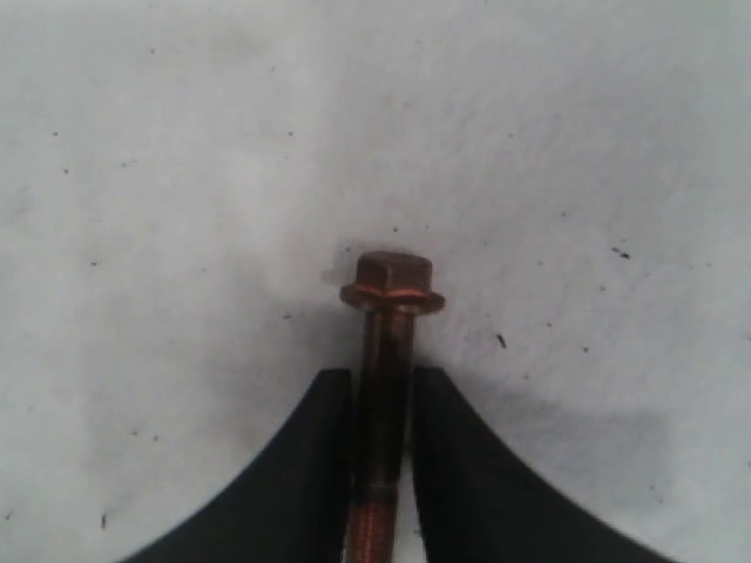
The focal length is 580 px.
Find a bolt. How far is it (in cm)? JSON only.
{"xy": [390, 290], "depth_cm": 10.2}
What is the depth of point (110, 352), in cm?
11.9
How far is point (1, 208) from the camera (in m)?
0.118
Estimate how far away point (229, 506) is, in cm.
7.1
